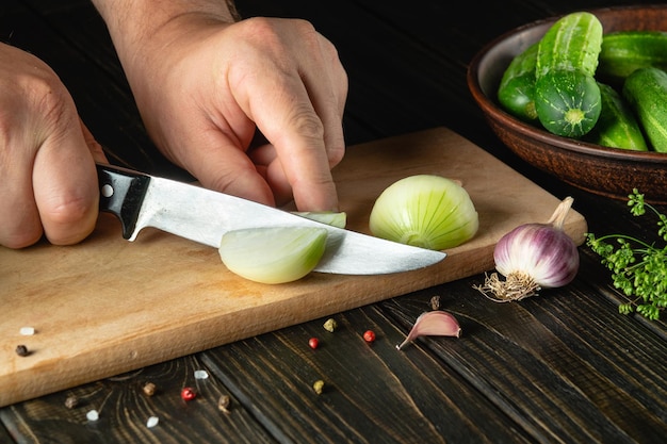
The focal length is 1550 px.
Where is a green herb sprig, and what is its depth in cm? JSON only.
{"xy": [636, 263], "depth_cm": 102.8}
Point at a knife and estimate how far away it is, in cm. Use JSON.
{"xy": [234, 215], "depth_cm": 99.0}
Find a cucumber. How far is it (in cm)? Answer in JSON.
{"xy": [569, 76], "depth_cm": 107.8}
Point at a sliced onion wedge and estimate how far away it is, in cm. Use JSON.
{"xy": [273, 252], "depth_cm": 95.9}
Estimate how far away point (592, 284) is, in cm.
100.2
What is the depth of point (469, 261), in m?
1.01
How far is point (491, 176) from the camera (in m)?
1.12
